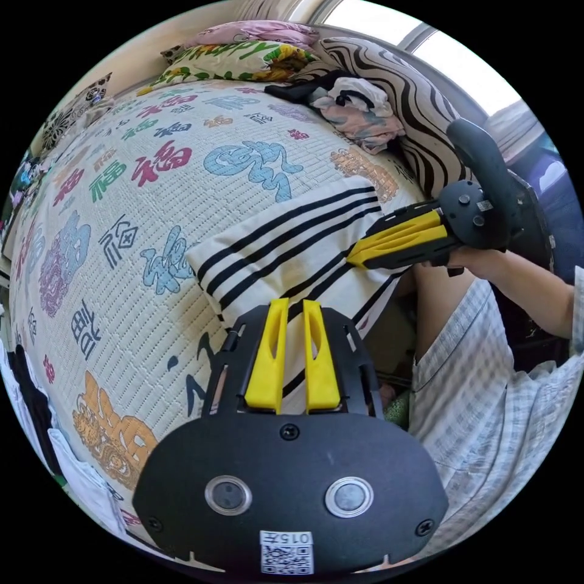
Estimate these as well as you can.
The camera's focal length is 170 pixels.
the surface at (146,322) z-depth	15.7 cm
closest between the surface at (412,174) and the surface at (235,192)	The surface at (235,192)
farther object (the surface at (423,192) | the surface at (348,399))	The surface at (423,192)
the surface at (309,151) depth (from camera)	28.5 cm
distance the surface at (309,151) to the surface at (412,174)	42.3 cm
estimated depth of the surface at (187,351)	16.8 cm
